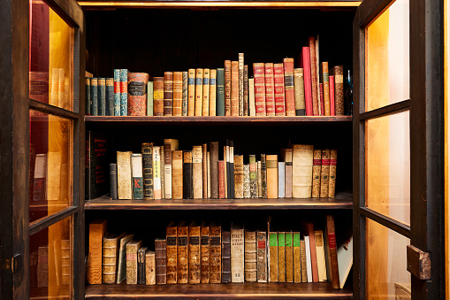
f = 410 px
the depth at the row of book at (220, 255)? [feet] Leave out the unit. 5.2
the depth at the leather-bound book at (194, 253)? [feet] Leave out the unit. 5.2
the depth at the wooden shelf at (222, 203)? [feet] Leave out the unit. 5.0
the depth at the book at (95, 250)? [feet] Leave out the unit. 5.2
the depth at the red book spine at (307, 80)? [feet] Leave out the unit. 5.1
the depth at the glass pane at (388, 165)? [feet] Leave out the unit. 4.3
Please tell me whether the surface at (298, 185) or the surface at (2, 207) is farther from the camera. surface at (298, 185)
